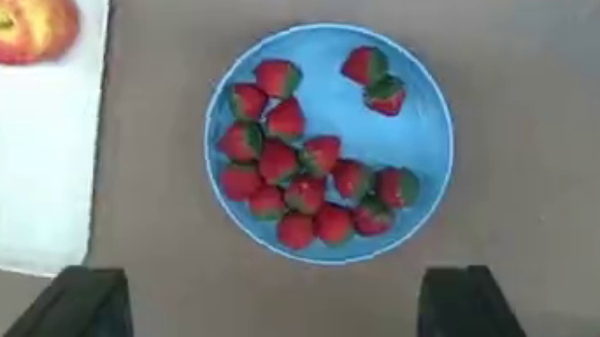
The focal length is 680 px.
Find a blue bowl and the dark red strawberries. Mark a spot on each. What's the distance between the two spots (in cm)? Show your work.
Blue bowl: pixel (323, 71), depth ≈ 55.1 cm
Dark red strawberries: pixel (283, 162), depth ≈ 53.9 cm
Offset across the image ≈ 7.9 cm
Depth offset = 55.1 - 53.9 = 1.2 cm
Distance = √(offset across the image² + depth offset²) = √(7.9² + 1.2²) = 8.0 cm
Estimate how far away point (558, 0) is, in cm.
53.7
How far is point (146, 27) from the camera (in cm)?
55.5
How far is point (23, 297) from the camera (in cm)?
60.2
